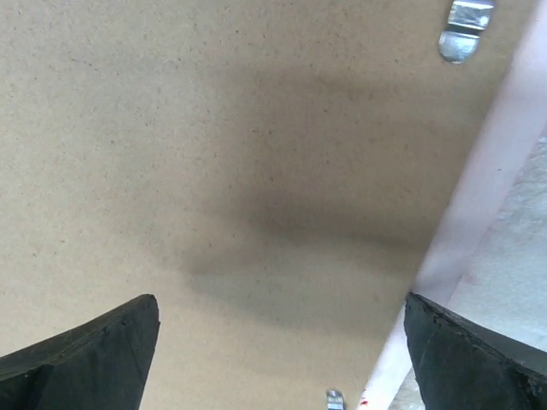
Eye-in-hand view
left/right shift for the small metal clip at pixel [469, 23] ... 2.0 inches right
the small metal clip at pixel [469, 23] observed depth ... 4.3 inches
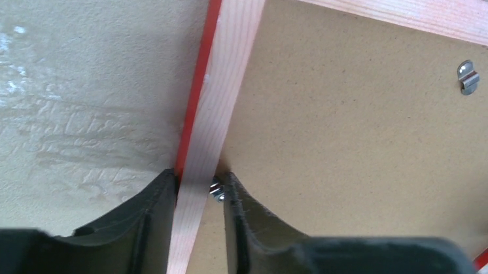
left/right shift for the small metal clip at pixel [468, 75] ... 5.6 inches right
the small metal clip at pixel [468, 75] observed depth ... 5.8 inches
